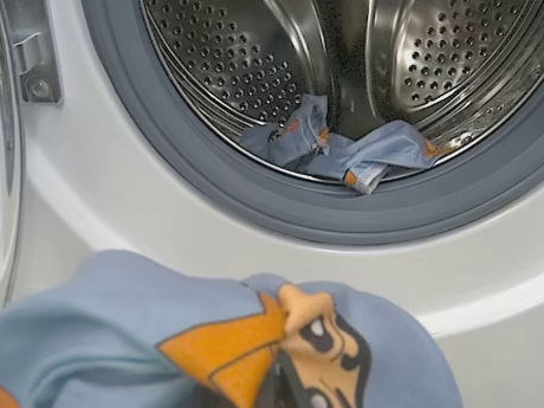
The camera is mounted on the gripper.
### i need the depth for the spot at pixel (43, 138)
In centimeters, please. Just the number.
35.7

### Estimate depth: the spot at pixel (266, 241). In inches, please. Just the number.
15.6

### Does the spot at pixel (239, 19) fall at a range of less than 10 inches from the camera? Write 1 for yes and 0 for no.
0

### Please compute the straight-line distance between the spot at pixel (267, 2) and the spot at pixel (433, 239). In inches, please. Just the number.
14.3

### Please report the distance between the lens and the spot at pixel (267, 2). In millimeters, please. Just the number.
642

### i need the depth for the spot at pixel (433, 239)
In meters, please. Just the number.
0.395

